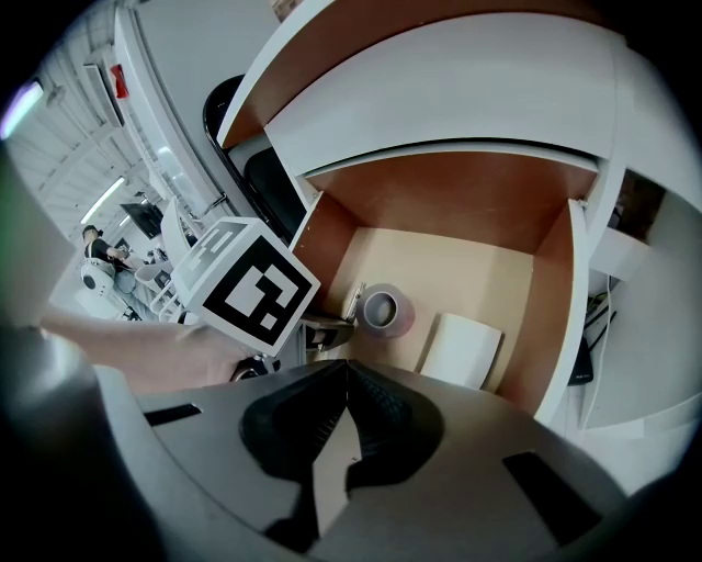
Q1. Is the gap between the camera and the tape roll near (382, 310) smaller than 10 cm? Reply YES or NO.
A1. NO

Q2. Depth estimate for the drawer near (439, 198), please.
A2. ~14.5 cm

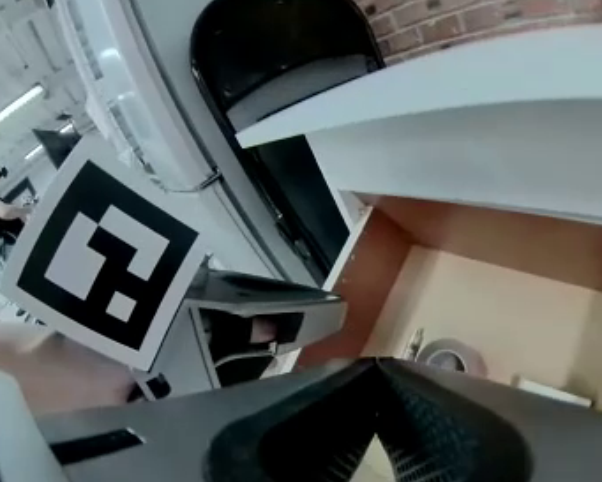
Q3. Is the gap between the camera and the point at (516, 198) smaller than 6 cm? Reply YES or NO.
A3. NO

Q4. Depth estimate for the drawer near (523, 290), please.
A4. ~20.4 cm

